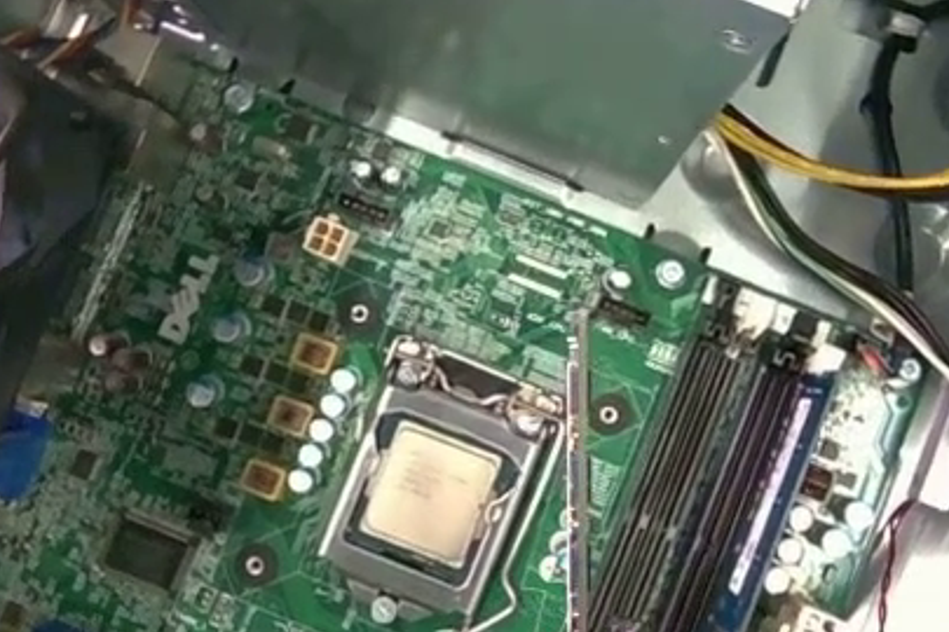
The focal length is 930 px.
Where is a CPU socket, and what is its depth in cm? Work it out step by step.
Position in the image: (462, 438)
Endpoints: (394, 595), (485, 369)
Size in pixels = sqrt((485 - 394)**2 + (595 - 369)**2) = 244 px
Physical size ~ 6.6 cm
Depth = focal length * physical size / size in pixels = 930 * 6.6 / 244 = 25.2 cm
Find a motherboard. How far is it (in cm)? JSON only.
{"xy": [258, 539], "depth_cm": 25.6}
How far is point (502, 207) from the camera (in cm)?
26.3
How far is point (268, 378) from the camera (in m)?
0.258
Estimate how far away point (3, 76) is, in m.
0.173
